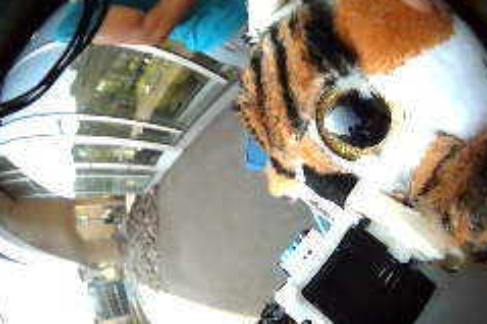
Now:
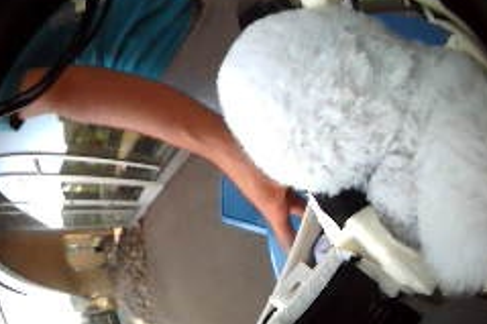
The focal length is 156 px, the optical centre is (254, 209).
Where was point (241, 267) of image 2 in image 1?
[255, 226]
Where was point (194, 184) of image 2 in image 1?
[214, 149]
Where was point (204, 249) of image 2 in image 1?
[220, 210]
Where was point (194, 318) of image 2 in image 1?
[203, 280]
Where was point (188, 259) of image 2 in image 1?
[203, 221]
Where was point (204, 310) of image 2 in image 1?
[214, 271]
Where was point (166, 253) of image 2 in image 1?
[180, 217]
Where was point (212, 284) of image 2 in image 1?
[225, 243]
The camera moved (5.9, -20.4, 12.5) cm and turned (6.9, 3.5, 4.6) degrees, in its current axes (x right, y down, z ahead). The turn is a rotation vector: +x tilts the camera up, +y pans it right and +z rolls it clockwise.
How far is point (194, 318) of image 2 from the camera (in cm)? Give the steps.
Match in image 1: (203, 280)
Lens distortion: too large to triangulate
Depth ≈ 207.1 cm
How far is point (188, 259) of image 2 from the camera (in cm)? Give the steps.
Match in image 1: (203, 221)
Lens distortion: too large to triangulate
Depth ≈ 209.0 cm
